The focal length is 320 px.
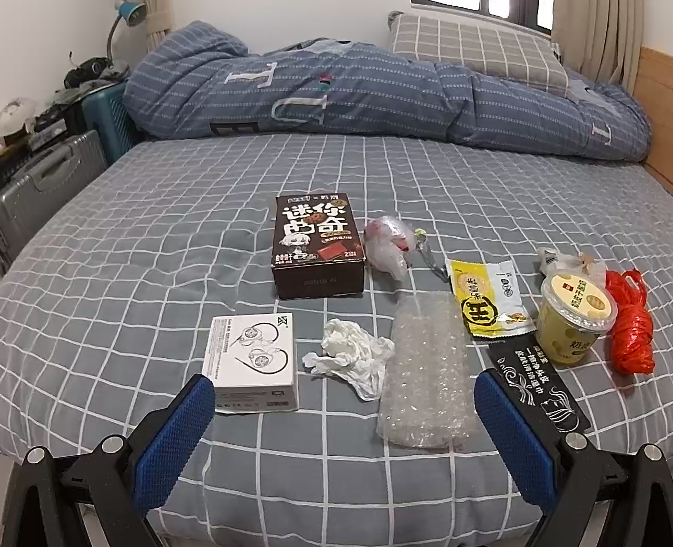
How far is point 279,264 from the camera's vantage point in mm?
299

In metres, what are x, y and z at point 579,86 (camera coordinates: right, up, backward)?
(0.854, 0.685, -0.749)

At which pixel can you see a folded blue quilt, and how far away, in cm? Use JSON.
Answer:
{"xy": [373, 99], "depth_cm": 72.3}

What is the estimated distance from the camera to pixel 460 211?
0.481m

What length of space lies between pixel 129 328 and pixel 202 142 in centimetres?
70.7

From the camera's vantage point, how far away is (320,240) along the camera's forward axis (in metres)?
0.325

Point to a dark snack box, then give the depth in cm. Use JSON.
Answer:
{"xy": [318, 247], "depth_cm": 31.6}

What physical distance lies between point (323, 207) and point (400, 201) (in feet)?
0.587

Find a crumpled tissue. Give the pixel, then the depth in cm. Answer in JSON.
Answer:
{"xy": [352, 354], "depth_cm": 25.3}

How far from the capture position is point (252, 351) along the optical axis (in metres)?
0.229

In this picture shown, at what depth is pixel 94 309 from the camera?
1.016 ft

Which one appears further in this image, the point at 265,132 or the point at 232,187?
the point at 265,132

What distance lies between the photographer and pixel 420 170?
2.062 feet

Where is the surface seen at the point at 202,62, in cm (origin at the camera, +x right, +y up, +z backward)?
(-42.2, 66.9, -78.6)

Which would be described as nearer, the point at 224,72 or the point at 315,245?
the point at 315,245

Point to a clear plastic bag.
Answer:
(389, 245)

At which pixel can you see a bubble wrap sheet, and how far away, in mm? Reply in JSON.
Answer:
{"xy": [425, 375], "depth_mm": 224}

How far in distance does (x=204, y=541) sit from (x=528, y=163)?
3.209ft

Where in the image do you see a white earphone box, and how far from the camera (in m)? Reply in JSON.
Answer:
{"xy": [253, 365], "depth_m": 0.219}

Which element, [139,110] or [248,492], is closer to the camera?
[248,492]

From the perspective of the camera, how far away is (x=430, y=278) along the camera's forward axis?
35.5 cm

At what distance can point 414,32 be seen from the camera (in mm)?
842

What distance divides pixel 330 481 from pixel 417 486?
0.063 m
